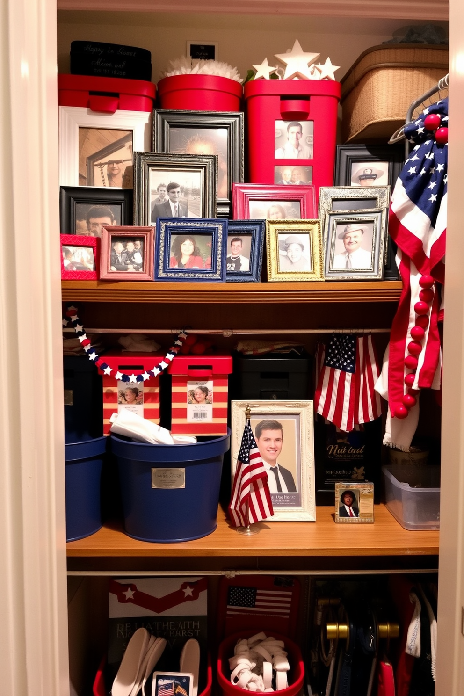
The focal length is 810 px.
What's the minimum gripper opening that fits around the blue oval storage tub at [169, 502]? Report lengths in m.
0.25
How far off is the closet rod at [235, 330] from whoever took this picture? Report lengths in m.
2.06
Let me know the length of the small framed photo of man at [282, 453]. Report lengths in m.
0.31
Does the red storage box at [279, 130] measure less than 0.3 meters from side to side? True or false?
true
